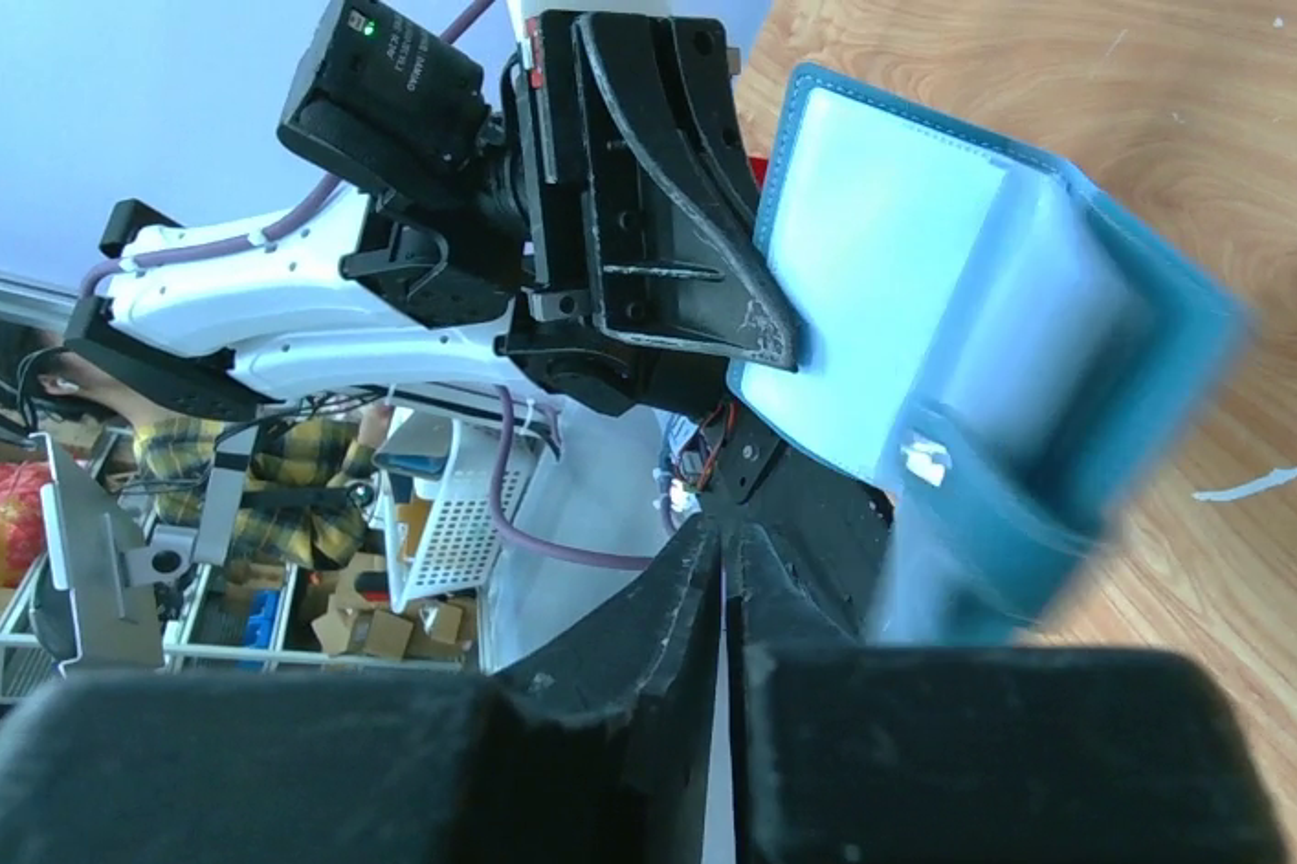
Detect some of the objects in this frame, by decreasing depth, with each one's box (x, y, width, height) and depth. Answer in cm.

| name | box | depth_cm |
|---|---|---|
| cardboard box | [312, 607, 103, 53] | 413.4 |
| white plastic basket | [382, 420, 156, 191] | 91.3 |
| silver monitor | [35, 433, 154, 242] | 68.2 |

